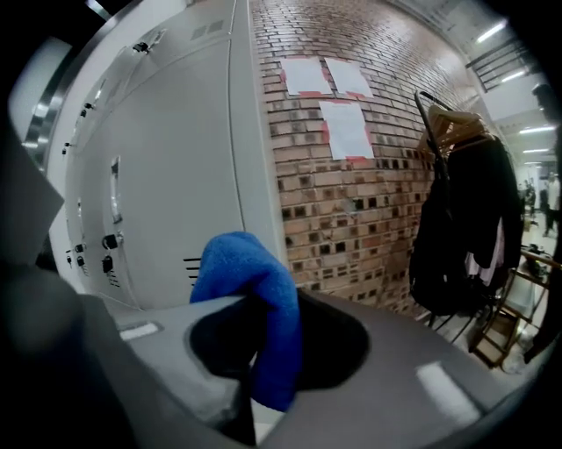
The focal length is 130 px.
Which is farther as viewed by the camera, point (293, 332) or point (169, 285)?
point (169, 285)

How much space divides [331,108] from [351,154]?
248 millimetres

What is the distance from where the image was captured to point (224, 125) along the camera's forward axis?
115 millimetres

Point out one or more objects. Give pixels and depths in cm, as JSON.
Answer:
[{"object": "cloth", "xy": [249, 281], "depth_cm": 8.4}, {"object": "brick wall", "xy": [351, 203], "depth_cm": 54.1}, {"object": "door", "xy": [167, 174], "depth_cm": 12.4}]

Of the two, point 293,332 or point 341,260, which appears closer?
point 293,332

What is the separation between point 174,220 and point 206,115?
128mm

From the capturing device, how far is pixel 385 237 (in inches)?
22.01

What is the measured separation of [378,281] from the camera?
0.590 m

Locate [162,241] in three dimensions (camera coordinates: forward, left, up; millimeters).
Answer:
(139, 156, -24)

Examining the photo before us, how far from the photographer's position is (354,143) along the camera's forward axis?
505mm

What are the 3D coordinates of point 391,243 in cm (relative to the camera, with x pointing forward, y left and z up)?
(56.3, -55.8, -10.2)

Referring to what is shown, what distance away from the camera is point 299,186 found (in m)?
0.534

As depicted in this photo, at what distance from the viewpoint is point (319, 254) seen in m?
0.571

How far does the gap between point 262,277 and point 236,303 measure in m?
0.024

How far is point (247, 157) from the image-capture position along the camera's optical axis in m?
0.123

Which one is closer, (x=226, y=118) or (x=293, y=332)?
(x=293, y=332)

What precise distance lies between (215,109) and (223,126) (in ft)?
0.093

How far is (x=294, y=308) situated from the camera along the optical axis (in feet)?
0.282
